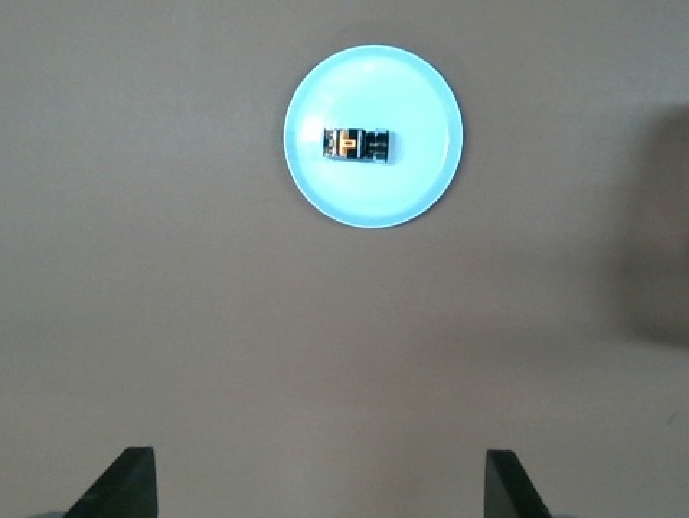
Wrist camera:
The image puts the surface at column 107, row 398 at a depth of 673 millimeters.
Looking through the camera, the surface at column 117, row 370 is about 665 millimeters away.
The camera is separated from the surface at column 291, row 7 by 586 millimeters.
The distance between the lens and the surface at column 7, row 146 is 636 millimeters.
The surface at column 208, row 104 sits 609 millimeters from the camera.
